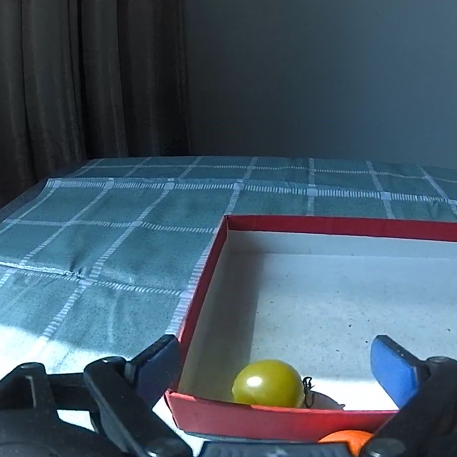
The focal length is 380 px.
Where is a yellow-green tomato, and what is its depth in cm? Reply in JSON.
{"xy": [270, 383], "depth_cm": 16.7}
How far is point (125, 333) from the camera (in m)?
0.233
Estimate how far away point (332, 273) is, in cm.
29.5
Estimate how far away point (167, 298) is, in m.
0.267
